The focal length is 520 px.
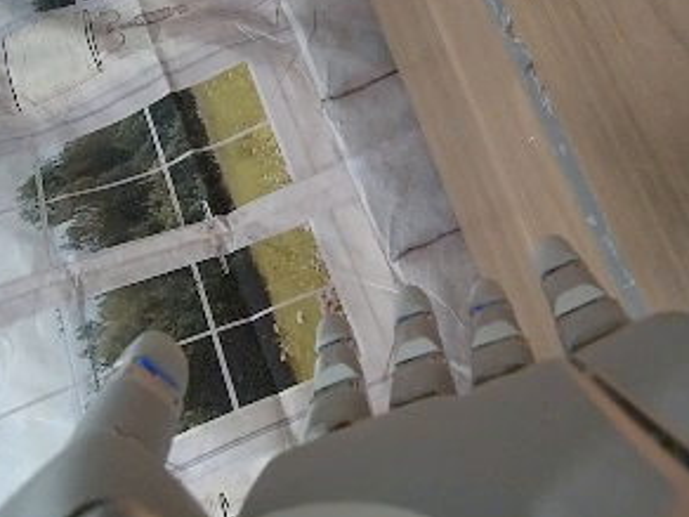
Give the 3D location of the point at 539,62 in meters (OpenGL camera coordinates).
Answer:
(0.099, 0.092, -0.272)

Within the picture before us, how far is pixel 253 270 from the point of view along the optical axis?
536mm

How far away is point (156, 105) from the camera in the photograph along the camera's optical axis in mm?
602

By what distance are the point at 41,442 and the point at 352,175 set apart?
375mm

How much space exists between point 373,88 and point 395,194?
11.9 cm

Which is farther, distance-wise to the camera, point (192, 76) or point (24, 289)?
point (192, 76)

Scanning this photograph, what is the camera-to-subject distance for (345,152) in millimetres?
572

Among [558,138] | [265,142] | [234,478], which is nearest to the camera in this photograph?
[558,138]

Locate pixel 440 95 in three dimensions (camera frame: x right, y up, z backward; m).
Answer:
(0.082, 0.129, -0.459)

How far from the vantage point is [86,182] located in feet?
1.867

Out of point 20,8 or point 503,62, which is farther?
point 20,8

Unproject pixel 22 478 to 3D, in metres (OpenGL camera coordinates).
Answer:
(-0.282, -0.177, -0.452)

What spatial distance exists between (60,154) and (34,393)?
25.0 centimetres

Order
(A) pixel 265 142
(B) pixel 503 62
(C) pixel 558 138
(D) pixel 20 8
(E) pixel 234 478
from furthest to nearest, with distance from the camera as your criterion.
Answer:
1. (D) pixel 20 8
2. (A) pixel 265 142
3. (E) pixel 234 478
4. (B) pixel 503 62
5. (C) pixel 558 138

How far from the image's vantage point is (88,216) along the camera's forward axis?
21.56 inches

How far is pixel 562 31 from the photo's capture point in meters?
0.241

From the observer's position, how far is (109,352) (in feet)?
1.597

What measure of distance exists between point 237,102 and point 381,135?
16.8 centimetres

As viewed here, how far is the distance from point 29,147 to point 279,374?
37.6cm

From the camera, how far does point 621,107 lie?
0.216 meters

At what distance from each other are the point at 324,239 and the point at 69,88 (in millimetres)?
352

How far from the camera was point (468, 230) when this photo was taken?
1.657ft

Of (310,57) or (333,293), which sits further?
(310,57)
